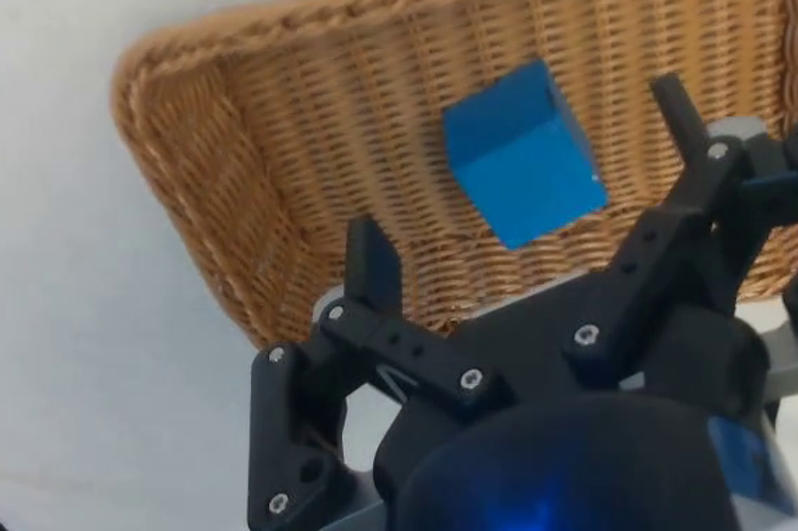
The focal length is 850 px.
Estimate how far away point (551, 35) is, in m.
0.369
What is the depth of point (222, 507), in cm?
61.7
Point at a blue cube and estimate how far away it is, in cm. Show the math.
Pixel: (523, 152)
Edges: (483, 89), (559, 228)
Size in the image = √((559 - 483)² + (228 - 89)²) = 158 px
True size ≈ 6.9 cm
Depth = focal length · true size / size in the image = 850 · 6.9 / 158 = 37.1 cm
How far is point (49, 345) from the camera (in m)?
0.504
